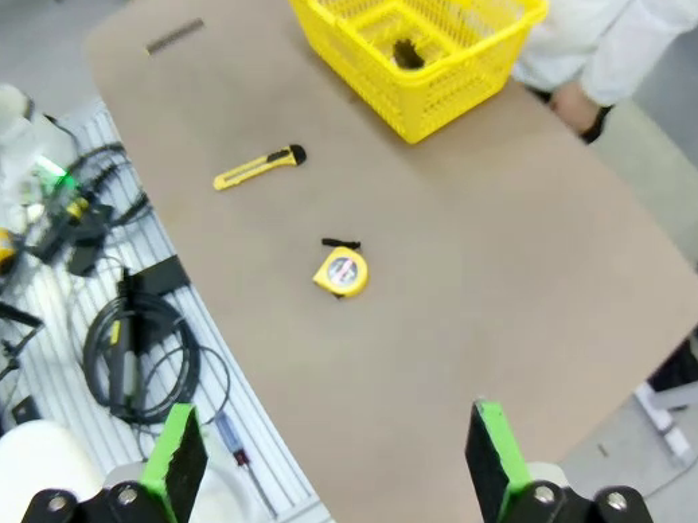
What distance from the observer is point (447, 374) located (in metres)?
0.578

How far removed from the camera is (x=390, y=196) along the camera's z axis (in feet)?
2.210

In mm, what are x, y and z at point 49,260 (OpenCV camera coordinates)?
(-607, -4, 863)

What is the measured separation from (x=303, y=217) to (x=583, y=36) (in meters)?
0.504

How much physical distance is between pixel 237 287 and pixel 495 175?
393 millimetres

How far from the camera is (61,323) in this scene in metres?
0.819

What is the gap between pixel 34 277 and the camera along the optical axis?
33.93 inches

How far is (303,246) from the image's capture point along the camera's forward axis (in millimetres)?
661

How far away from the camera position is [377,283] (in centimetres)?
63.0

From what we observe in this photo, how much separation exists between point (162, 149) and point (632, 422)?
1554 mm

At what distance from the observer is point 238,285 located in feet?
2.134

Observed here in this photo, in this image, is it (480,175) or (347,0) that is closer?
(480,175)

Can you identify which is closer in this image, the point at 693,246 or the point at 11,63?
the point at 693,246

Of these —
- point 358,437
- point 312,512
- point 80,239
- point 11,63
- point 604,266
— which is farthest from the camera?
point 11,63

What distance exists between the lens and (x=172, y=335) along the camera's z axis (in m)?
0.782

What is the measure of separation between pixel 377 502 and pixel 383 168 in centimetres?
44.7

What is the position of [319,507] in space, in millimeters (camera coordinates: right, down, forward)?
(-42, 366, 665)
